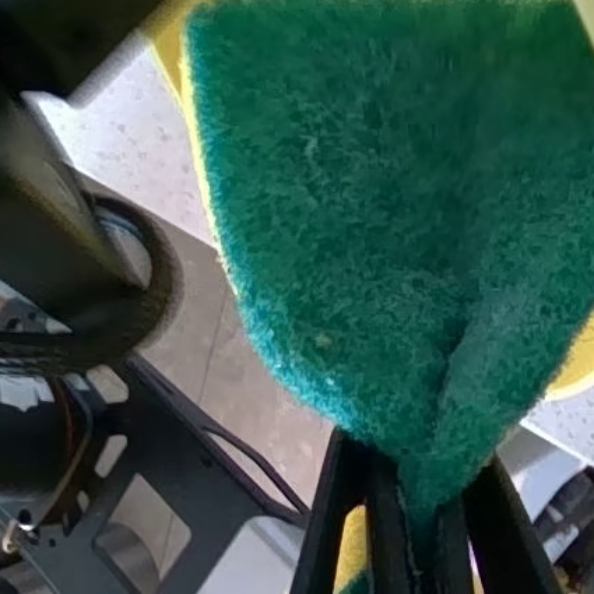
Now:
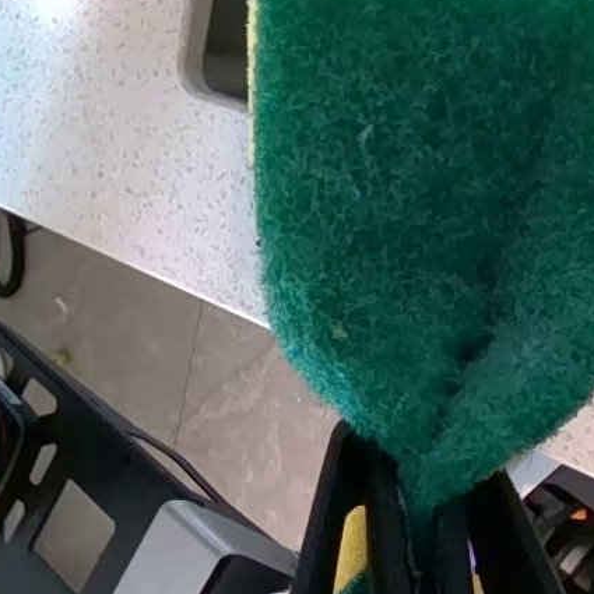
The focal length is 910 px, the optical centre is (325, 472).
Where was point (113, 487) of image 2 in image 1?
[189, 490]
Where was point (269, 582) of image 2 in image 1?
out of view
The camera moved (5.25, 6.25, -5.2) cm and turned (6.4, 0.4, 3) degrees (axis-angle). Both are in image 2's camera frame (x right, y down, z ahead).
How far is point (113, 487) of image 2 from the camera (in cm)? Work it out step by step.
Match in image 1: (189, 490)
Lens distortion: small
Without the rotation = (189, 490) rotated by (-6.4, -0.4, -3) degrees = (185, 600)
Disparity in y = 600 - 487 = 113 px
Pixels from centre = 600 - 472 = 128 px
Depth = (focal length * move down - pixels from centre * move ahead) / disparity = (910 * 6.25 - 128 * (-5.2)) / 113 = (5687.5 - (-665.6)) / 113 = 6353.1 / 113 = 56.2 cm
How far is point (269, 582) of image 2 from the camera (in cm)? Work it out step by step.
Match in image 1: out of view, so can't triangulate
Estimated depth ~ 51.9 cm
